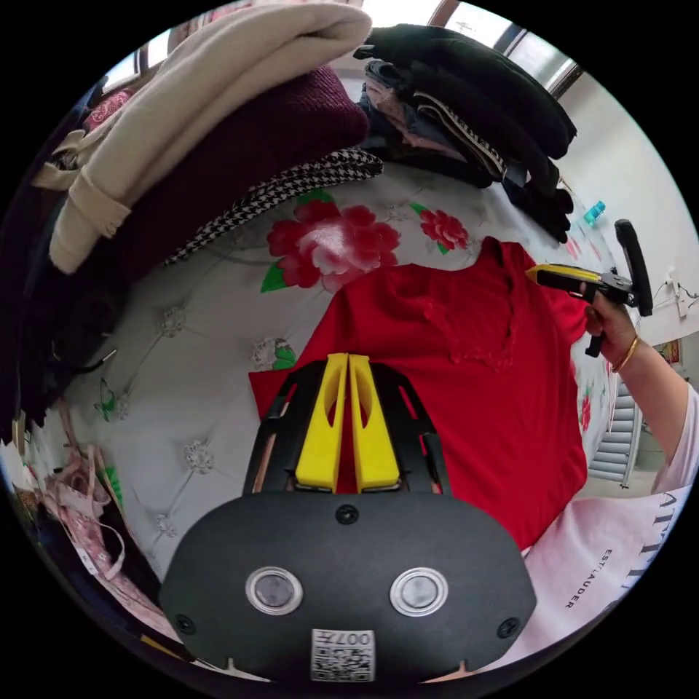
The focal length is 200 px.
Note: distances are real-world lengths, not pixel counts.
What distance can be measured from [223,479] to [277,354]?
0.120 metres

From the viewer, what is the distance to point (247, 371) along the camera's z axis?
15.6cm

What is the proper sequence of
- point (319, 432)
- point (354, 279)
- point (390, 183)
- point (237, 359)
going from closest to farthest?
point (319, 432)
point (237, 359)
point (354, 279)
point (390, 183)

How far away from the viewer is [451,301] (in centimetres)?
19.3

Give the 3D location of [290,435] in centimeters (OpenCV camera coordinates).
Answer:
(-2.3, 3.0, 7.3)

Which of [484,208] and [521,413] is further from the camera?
[484,208]

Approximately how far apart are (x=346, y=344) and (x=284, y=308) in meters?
0.063

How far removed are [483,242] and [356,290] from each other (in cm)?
21.6

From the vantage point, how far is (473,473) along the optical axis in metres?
0.165

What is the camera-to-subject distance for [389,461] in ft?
0.215

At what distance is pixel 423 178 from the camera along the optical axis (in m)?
0.236

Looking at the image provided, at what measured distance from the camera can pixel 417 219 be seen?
0.702 ft

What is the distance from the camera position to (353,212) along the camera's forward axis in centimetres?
20.0

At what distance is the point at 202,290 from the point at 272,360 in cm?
10.2

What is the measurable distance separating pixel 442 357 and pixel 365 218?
0.171 m

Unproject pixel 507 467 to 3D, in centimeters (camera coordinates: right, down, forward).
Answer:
(17.7, 12.6, 17.0)

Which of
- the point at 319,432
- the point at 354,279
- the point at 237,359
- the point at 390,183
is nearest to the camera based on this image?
the point at 319,432

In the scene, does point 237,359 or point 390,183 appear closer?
point 237,359

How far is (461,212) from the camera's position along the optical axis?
0.235 metres

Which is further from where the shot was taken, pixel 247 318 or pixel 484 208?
pixel 484 208

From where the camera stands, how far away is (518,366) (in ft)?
0.639

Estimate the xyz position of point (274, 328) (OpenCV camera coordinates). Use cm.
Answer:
(-6.4, -2.4, 16.6)

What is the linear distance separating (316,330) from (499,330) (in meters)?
0.203
